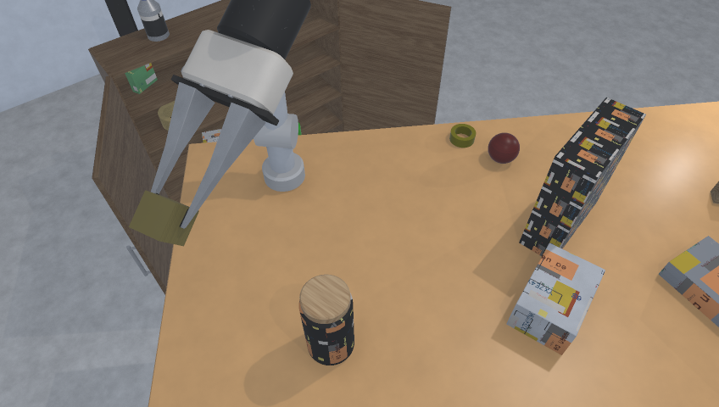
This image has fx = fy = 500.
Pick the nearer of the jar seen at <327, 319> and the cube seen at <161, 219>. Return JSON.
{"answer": "cube"}
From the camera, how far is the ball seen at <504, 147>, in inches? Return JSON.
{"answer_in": 35.0}
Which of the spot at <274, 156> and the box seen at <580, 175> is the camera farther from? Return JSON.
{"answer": "spot at <274, 156>"}
